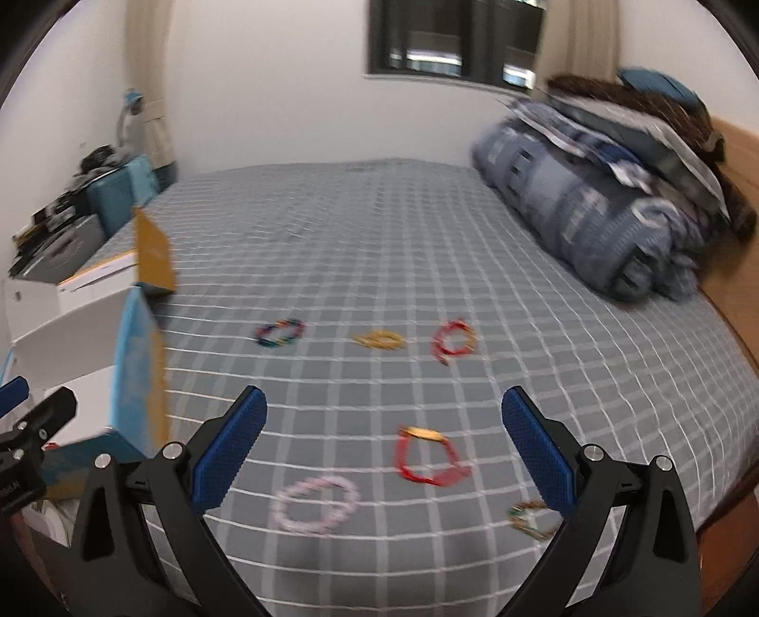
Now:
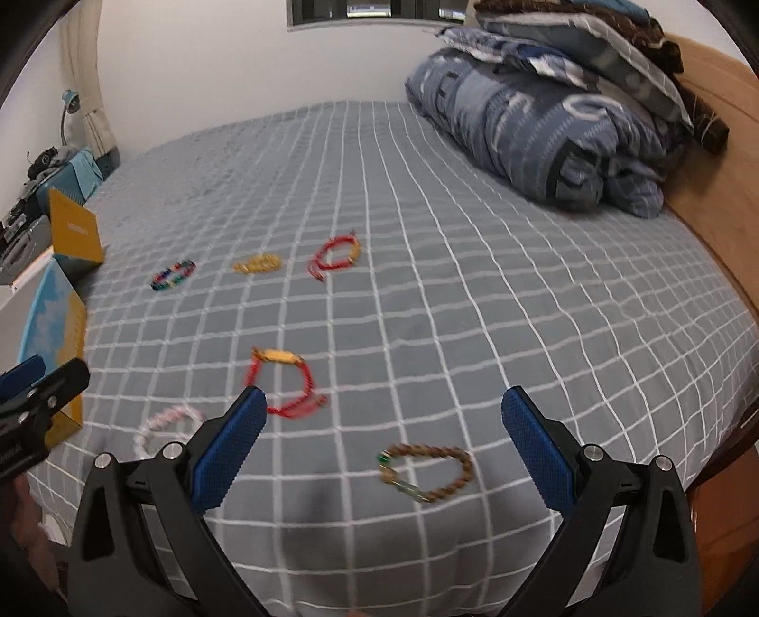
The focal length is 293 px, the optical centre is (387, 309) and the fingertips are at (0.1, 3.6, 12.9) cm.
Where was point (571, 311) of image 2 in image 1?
[630, 398]
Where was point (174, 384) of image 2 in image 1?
[311, 451]
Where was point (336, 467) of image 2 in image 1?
[481, 521]
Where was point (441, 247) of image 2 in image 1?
[536, 340]
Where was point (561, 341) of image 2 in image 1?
[622, 420]
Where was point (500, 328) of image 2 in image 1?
[584, 414]
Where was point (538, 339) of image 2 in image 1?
[608, 421]
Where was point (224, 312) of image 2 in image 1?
[357, 385]
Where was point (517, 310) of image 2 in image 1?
[594, 399]
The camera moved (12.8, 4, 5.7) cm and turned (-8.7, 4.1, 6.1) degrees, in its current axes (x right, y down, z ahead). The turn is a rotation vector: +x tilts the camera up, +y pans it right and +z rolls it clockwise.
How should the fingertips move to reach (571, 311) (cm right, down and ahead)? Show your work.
Same point in image 1: (630, 398)
Lens distortion: too large to triangulate
Estimated depth ≈ 27.7 cm
Right of the camera ≈ 20.3 cm
Down from the camera ≈ 0.3 cm
From the fingertips = (right, down, depth) − fingertips = (20.3, 0.3, 27.7) − (0.1, 3.6, 12.9) = (20.2, -3.3, 14.8) cm
Between the fingers? no
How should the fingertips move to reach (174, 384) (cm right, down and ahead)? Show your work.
Same point in image 1: (311, 451)
Lens distortion: too large to triangulate
Estimated depth ≈ 22.7 cm
Right of the camera ≈ -21.1 cm
Down from the camera ≈ 7.5 cm
From the fingertips = (right, down, depth) − fingertips = (-21.1, 7.5, 22.7) − (0.1, 3.6, 12.9) = (-21.2, 3.9, 9.8) cm
Between the fingers? no
